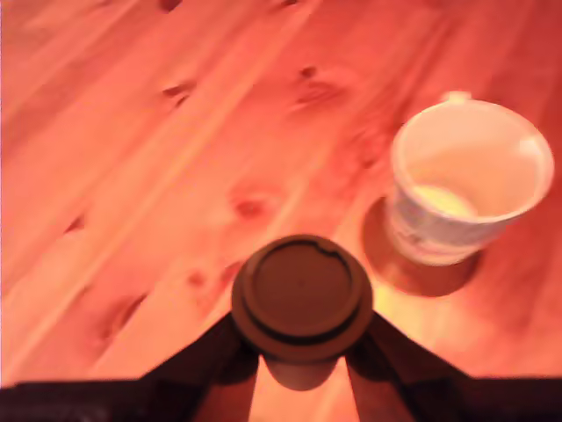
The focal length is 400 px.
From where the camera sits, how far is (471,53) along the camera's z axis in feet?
1.199

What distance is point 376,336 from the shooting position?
94 millimetres

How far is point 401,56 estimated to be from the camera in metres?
0.370

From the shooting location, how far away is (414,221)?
0.233 m

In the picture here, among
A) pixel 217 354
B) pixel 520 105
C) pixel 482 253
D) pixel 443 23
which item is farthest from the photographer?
pixel 443 23

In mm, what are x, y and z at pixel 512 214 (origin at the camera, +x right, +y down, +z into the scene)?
(116, 0, 202)

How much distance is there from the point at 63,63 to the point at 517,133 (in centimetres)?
41.1

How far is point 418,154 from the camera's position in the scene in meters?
0.269

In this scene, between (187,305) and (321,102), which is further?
(321,102)

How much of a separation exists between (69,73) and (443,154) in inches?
14.10

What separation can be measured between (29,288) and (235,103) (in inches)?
8.77

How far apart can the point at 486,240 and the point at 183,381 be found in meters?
0.207

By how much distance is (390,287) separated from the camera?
0.896ft

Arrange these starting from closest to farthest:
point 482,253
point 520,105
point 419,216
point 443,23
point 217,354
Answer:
point 217,354 → point 419,216 → point 482,253 → point 520,105 → point 443,23

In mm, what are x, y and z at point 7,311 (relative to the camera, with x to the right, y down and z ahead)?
(-199, 70, 287)

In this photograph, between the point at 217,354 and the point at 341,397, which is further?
the point at 341,397

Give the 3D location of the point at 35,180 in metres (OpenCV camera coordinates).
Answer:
(-0.211, -0.029, 0.339)

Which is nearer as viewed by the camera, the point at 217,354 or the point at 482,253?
the point at 217,354

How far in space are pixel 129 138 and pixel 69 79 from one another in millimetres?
106

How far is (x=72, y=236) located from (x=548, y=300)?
345 mm

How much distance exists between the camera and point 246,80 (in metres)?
0.373

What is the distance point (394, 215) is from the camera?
0.257 metres

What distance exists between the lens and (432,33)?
0.381 metres
